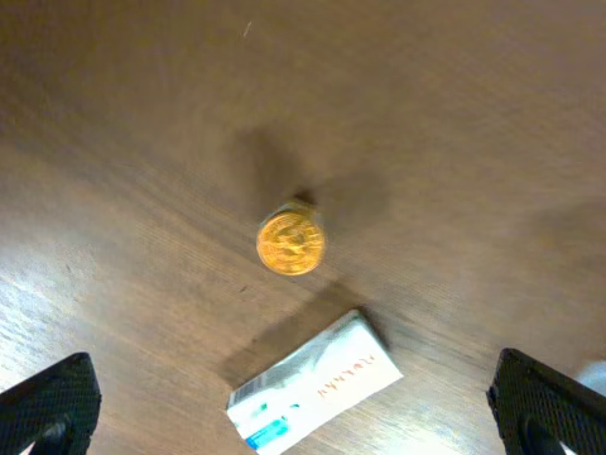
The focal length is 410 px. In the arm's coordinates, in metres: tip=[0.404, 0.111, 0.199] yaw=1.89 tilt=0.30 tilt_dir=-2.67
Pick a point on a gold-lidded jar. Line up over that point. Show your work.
Gold-lidded jar: at (291, 239)
Going straight down, the gripper lands at: (309, 243)
Error right in the picture ~ -0.011 m
Error up in the picture ~ 0.003 m
Picture right, in the arm's axes = (cos(yaw), sin(yaw)) = (cos(1.89), sin(1.89)) = (-0.314, 0.949)
Picture up, in the arm's axes = (-sin(yaw), cos(yaw)) = (-0.949, -0.314)
Move = error right * picture right + error up * picture up = -0.011 * (-0.314, 0.949) + 0.003 * (-0.949, -0.314) = (0.001, -0.011) m
Target = tip + move = (0.404, 0.111) + (0.001, -0.011) = (0.405, 0.100) m
Distance to move = sqrt(0.001**2 + (-0.011)**2) = 0.011 m
Already lined up (within 0.02 m)? 0.011 < 0.02, so yes
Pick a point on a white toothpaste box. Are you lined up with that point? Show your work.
White toothpaste box: at (338, 368)
Going straight down, the gripper lands at: (309, 243)
Error right in the picture ~ 0.022 m
Error up in the picture ~ -0.092 m
Picture right, in the arm's axes = (cos(yaw), sin(yaw)) = (cos(1.89), sin(1.89)) = (-0.314, 0.949)
Picture up, in the arm's axes = (-sin(yaw), cos(yaw)) = (-0.949, -0.314)
Move = error right * picture right + error up * picture up = 0.022 * (-0.314, 0.949) + (-0.092) * (-0.949, -0.314) = (0.080, 0.050) m
Target = tip + move = (0.404, 0.111) + (0.080, 0.050) = (0.484, 0.161) m
Distance to move = sqrt(0.080**2 + 0.050**2) = 0.094 m
Lined up (within 0.02 m)? 0.094 >= 0.02, so no
